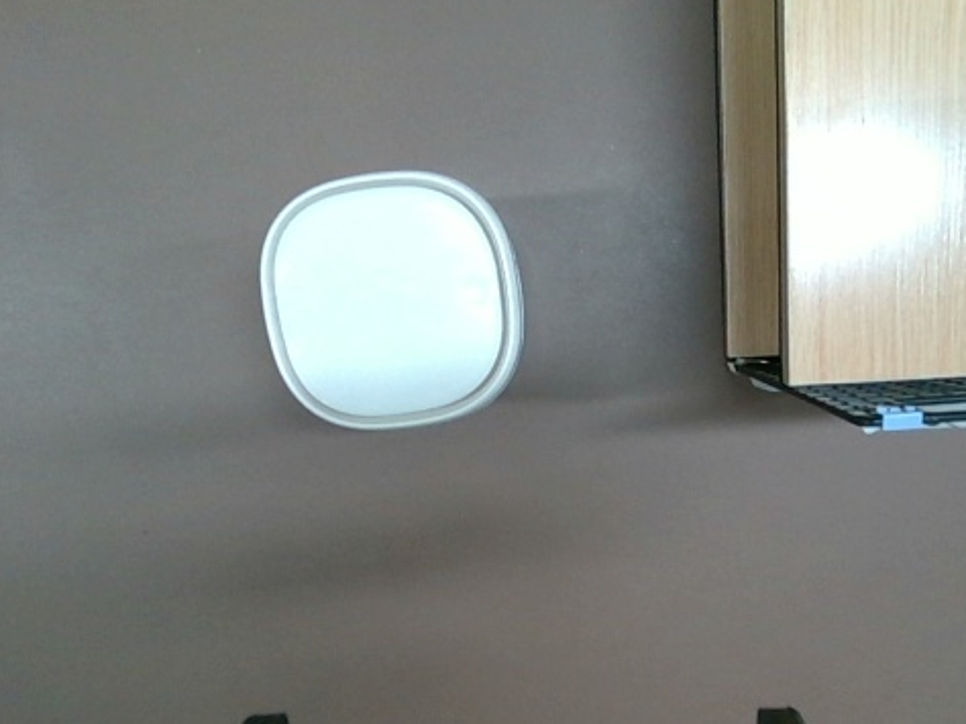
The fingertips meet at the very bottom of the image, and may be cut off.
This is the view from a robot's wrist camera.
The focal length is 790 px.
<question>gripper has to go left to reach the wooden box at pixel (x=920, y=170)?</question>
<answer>No</answer>
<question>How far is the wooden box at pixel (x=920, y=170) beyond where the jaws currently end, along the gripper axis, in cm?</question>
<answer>Roughly 23.8 centimetres</answer>
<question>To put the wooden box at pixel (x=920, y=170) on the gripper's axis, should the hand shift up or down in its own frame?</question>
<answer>Up</answer>
